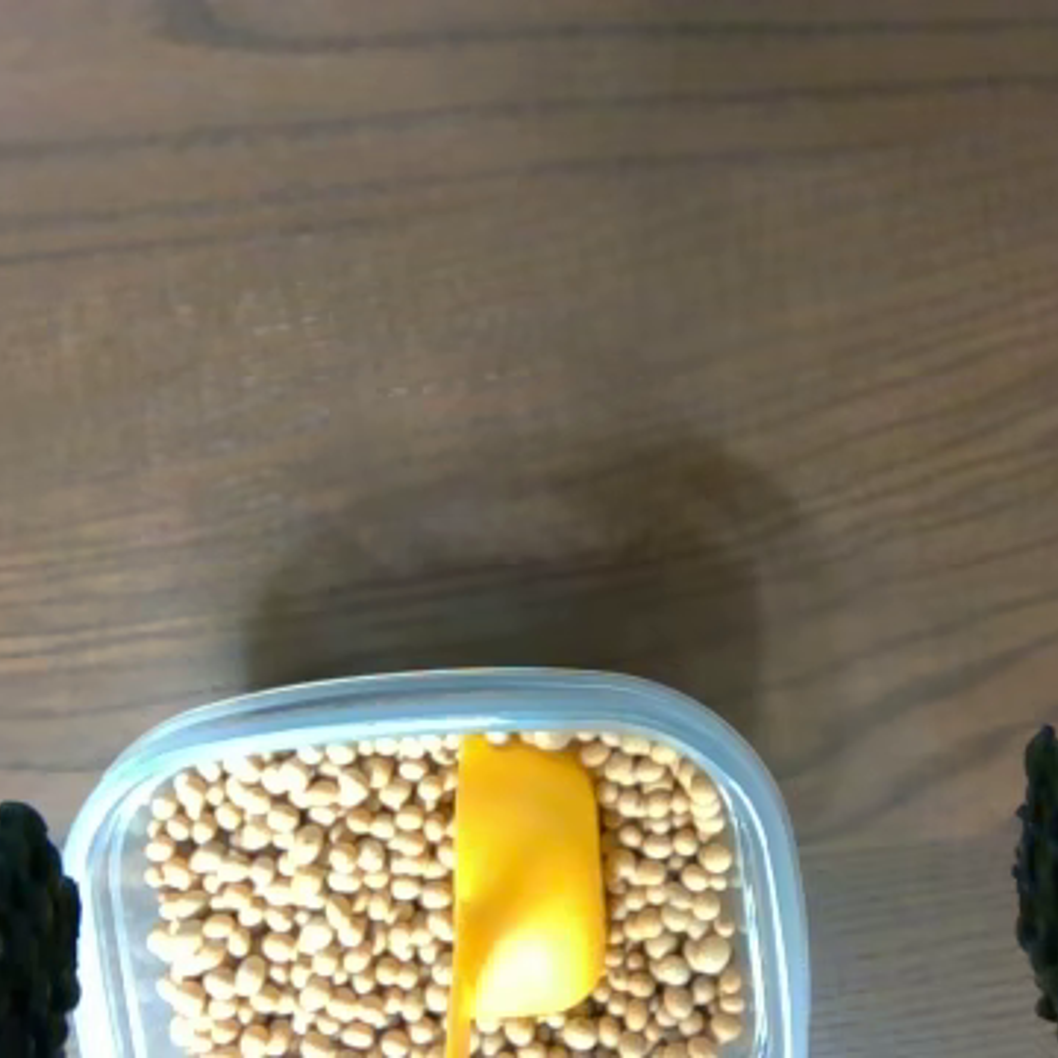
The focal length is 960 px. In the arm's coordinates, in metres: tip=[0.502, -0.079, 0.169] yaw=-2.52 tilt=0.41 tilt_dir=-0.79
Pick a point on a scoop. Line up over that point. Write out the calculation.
Scoop: pixel (527, 877)
Spot straight below the gripper: (545, 673)
Error right in the picture ≈ -0.003 m
Error up in the picture ≈ -0.044 m
Picture right, in the arm's axes = (cos(yaw), sin(yaw)) = (cos(-2.52), sin(-2.52)) = (-0.813, -0.582)
Picture up, in the arm's axes = (-sin(yaw), cos(yaw)) = (0.582, -0.813)
Move = error right × picture right + error up × picture up = -0.003 × (-0.813, -0.582) + (-0.044) × (0.582, -0.813) = (-0.023, 0.038) m
New position = tip + move = (0.502, -0.079) + (-0.023, 0.038) = (0.479, -0.041) m
Distance to move = √((-0.023)² + 0.038²) = 0.044 m
Lined up already (within 0.02 m)? 0.044 ≥ 0.02, so no
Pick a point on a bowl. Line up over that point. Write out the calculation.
Bowl: pixel (480, 700)
Spot straight below the gripper: (545, 673)
Error right in the picture ≈ -0.014 m
Error up in the picture ≈ -0.006 m
Picture right, in the arm's axes = (cos(yaw), sin(yaw)) = (cos(-2.52), sin(-2.52)) = (-0.813, -0.582)
Picture up, in the arm's axes = (-sin(yaw), cos(yaw)) = (0.582, -0.813)
Move = error right × picture right + error up × picture up = -0.014 × (-0.813, -0.582) + (-0.006) × (0.582, -0.813) = (0.008, 0.013) m
New position = tip + move = (0.502, -0.079) + (0.008, 0.013) = (0.510, -0.066) m
Distance to move = √(0.008² + 0.013²) = 0.015 m
Lined up already (within 0.02 m)? 0.015 < 0.02, so yes
